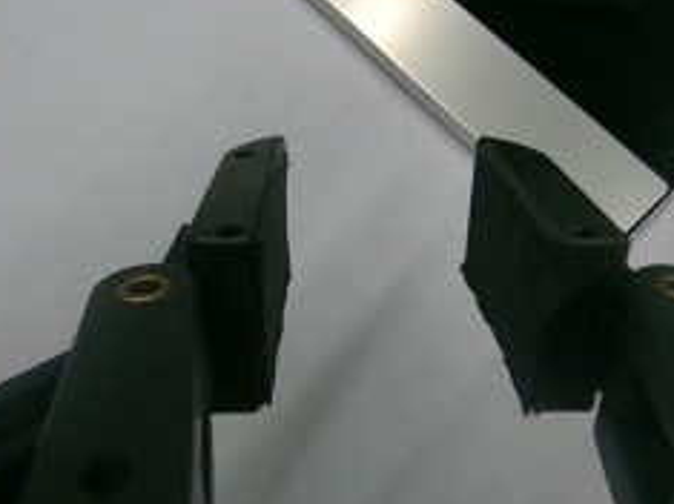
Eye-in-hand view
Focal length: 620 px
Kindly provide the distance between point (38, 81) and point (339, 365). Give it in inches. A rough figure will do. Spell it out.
four inches
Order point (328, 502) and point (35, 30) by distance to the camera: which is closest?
point (328, 502)
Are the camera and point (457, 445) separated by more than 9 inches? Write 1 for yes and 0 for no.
0
